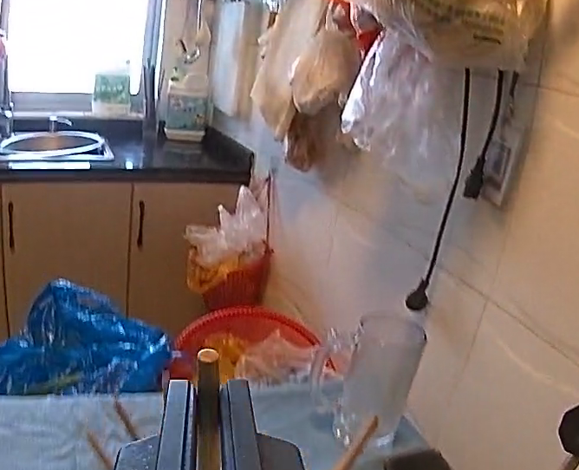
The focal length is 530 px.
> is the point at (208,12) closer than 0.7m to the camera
no
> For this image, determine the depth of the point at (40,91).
1.78m
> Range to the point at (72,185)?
1.36m
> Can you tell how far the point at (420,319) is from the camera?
0.85m
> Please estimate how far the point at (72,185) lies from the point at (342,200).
0.75m
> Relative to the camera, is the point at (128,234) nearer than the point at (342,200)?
no
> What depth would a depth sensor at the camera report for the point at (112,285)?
1.49m
